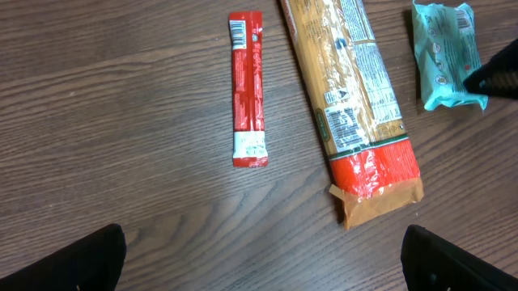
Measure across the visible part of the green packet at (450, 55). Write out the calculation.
Physical span ≈ 6.7 cm
Endpoints: (417, 61), (477, 51)
Span in the image = √((477 − 417)² + (61 − 51)²) = 61 px
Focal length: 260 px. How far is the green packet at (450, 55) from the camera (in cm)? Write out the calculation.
Distance = focal length × physical span ÷ span in the image = 260 × 6.7 ÷ 61 = 28.6 cm
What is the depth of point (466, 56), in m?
0.277
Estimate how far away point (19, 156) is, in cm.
22.5
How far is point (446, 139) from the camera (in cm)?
29.3
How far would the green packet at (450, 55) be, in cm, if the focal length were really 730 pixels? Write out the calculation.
Distance = focal length × physical span ÷ span in the image = 730 × 6.7 ÷ 61 = 80.2 cm
